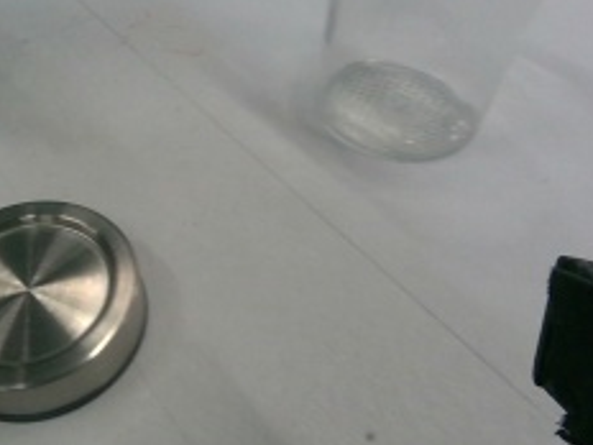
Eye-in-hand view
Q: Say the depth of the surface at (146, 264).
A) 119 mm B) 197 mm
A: B
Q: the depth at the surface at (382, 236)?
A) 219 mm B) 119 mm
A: A
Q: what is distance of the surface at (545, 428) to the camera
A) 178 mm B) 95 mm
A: A
